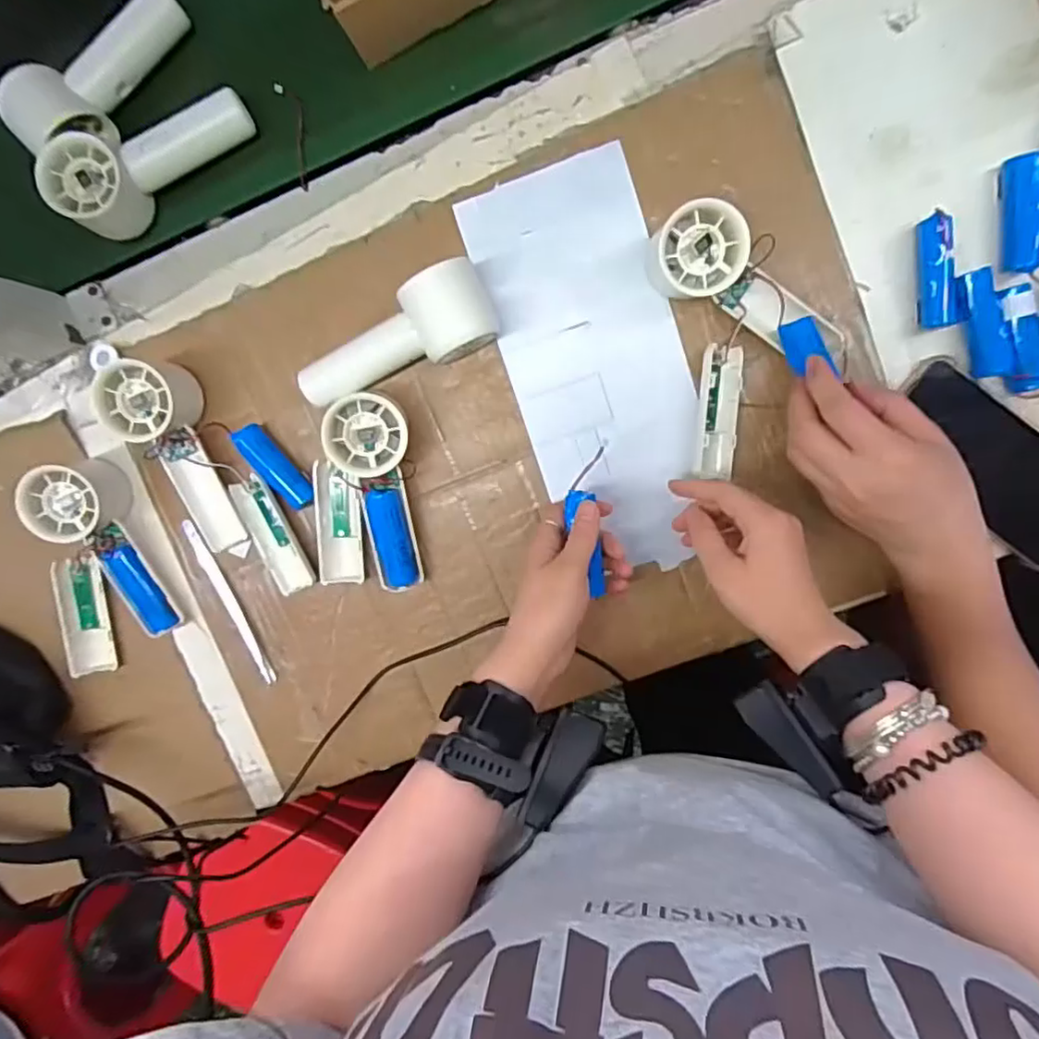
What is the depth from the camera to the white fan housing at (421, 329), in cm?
46.2
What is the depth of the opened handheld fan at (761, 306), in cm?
43.9
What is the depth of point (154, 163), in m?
0.440
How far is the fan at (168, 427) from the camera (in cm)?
49.7
